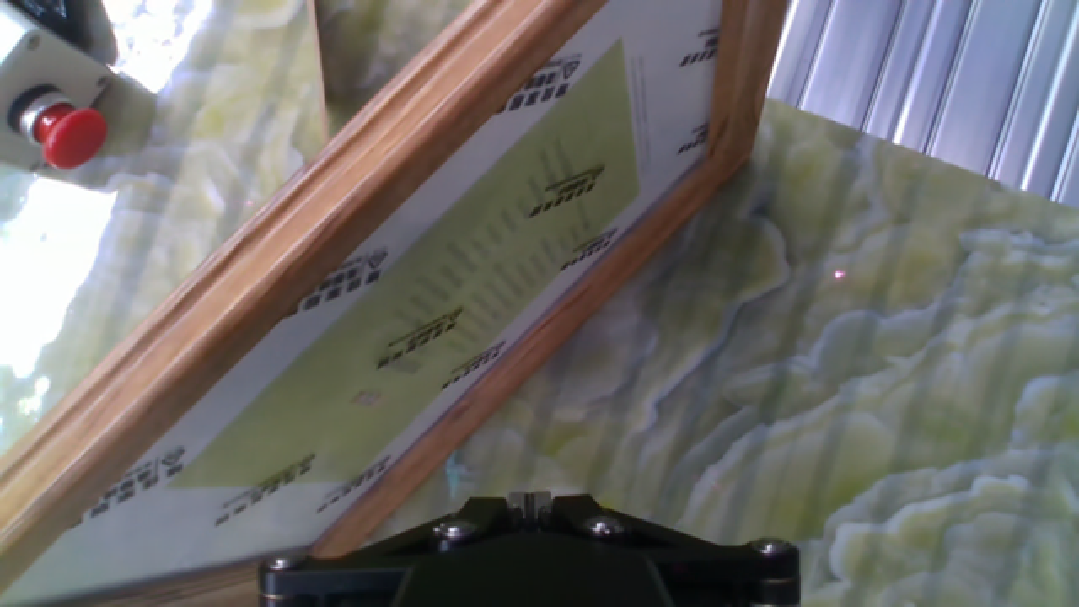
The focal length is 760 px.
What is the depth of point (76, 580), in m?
0.228
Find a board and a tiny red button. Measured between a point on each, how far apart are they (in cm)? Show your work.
Board: at (567, 166), depth ≈ 27.6 cm
Tiny red button: at (69, 128), depth ≈ 37.3 cm
Offset across the image ≈ 24.2 cm
Depth offset = 37.3 − 27.6 = 9.7 cm
Straight-line distance = √(offset across the image² + depth offset²) = √(24.2² + 9.7²) = 26.1 cm
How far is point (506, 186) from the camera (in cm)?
24.9
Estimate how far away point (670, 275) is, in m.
0.431
